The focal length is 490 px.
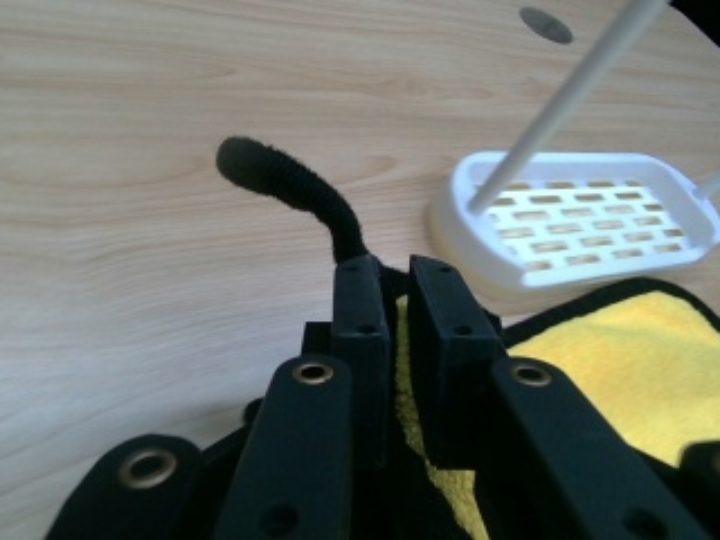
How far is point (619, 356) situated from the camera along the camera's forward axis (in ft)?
0.680

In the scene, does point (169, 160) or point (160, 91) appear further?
point (160, 91)

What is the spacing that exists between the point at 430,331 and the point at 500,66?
1.009 feet

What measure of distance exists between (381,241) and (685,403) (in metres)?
0.146

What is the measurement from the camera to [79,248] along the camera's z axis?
16.2 cm

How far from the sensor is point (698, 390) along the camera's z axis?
21.5cm

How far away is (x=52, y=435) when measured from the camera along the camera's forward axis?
13.0cm

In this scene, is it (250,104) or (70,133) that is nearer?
(70,133)

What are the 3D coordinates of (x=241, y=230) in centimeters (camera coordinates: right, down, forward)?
(-4.6, -1.5, 18.9)

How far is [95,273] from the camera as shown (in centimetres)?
15.9

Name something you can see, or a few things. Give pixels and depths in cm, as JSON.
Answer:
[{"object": "cloth", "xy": [655, 381], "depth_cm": 20.9}, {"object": "rack", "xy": [577, 221], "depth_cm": 24.3}, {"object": "bench", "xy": [93, 169], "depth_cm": 18.1}]

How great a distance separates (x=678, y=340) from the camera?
224 millimetres

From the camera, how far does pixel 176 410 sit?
145mm

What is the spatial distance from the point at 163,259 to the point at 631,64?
1.376 ft

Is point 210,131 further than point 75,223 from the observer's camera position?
Yes

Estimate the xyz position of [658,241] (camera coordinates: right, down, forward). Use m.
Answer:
(0.154, -0.015, 0.256)

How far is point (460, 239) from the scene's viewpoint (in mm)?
199

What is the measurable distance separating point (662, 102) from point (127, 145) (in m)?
0.397
